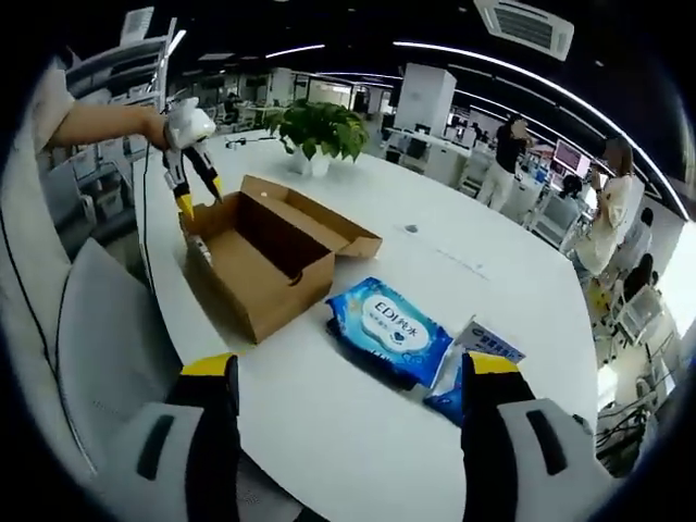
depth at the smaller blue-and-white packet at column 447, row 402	0.23 m
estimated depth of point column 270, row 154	1.00 m
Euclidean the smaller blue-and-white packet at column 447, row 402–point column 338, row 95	6.89 m
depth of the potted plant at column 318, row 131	0.67 m
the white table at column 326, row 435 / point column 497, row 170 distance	2.67 m
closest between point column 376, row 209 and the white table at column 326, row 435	the white table at column 326, row 435
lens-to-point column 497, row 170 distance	1.98 m
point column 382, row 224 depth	0.60 m
